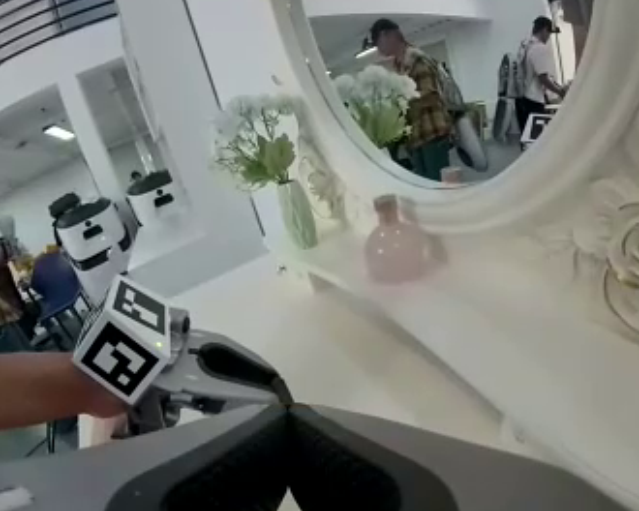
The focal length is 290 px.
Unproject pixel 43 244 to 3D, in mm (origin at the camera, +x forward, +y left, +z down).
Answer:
(3095, 3868, -149)

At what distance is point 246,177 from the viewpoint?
47.7cm

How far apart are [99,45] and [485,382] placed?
3.79 meters

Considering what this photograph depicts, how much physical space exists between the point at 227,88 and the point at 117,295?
954 mm

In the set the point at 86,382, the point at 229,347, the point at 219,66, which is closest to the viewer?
the point at 86,382

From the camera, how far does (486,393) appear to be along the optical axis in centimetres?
21.7

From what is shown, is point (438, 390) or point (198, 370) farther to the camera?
point (438, 390)

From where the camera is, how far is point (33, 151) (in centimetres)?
283.7

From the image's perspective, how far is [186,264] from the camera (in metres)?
1.21

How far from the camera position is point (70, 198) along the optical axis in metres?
1.94

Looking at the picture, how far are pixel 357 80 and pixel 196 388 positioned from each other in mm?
512

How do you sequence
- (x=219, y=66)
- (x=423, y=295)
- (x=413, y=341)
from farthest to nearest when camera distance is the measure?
(x=219, y=66), (x=413, y=341), (x=423, y=295)

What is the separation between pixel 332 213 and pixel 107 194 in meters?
2.99

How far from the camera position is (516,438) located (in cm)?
21.8

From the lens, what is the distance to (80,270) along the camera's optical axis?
6.292 ft

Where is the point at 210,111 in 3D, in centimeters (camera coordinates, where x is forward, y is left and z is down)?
(108.0, 44.2, -60.0)

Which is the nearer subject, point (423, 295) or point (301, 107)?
point (423, 295)

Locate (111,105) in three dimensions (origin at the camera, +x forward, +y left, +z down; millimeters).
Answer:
(3002, 2671, -1982)

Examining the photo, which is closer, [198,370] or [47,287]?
[198,370]

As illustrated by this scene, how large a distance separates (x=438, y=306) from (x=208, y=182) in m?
1.09

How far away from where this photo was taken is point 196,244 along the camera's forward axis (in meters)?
1.21

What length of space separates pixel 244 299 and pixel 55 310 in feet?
8.33

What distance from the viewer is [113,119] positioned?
10.116 ft
